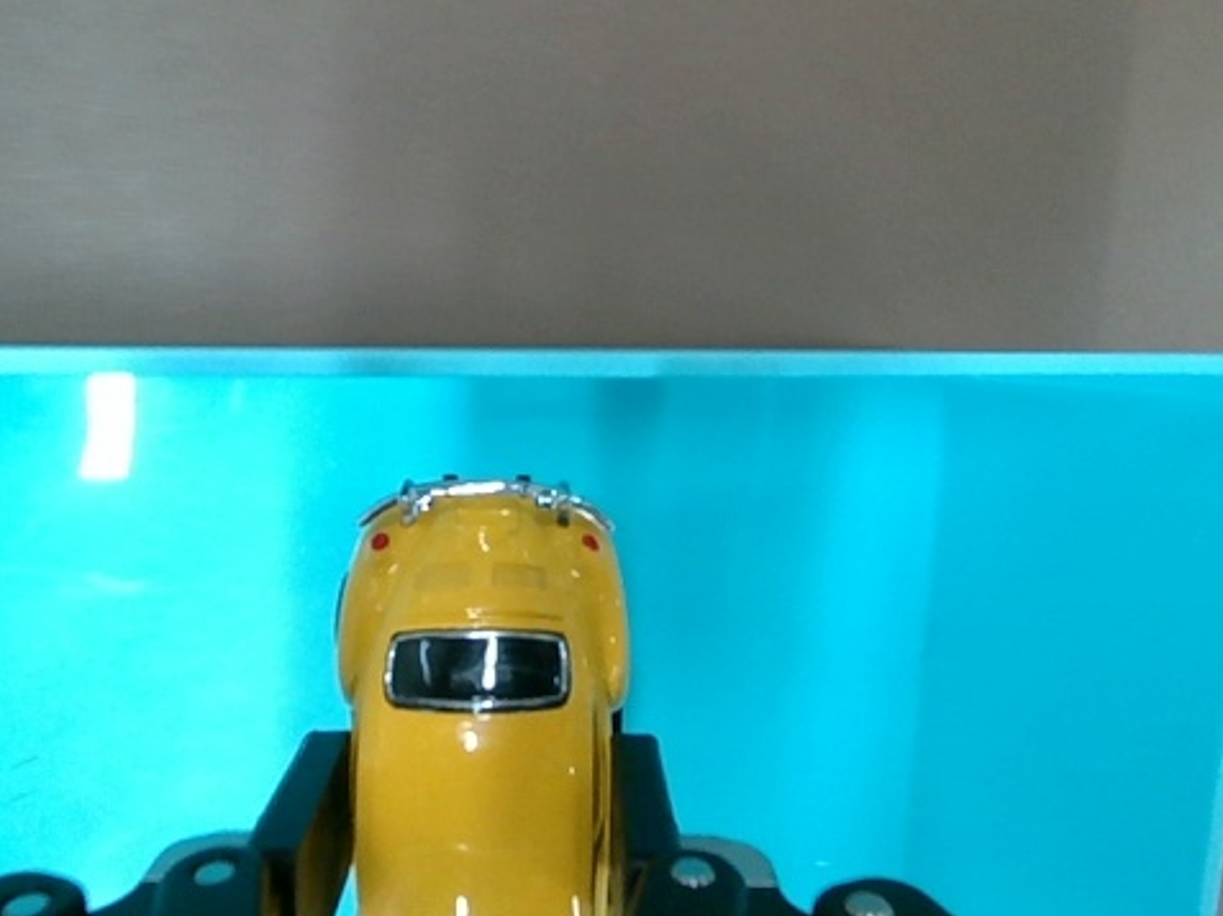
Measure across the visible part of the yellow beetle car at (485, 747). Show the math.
Actual span ≈ 3.7 cm
Opposite edges: (352, 747), (611, 747)
Apparent span = 611 - 352 = 259 px
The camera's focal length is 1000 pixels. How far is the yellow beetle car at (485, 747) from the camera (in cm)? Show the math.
Distance = focal length · actual span / apparent span = 1000 · 3.7 / 259 = 14.3 cm
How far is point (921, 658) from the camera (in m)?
0.283
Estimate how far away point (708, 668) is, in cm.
27.0
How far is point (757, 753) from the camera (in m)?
0.278
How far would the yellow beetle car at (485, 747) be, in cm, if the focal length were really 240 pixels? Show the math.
Distance = focal length · actual span / apparent span = 240 · 3.7 / 259 = 3.4 cm
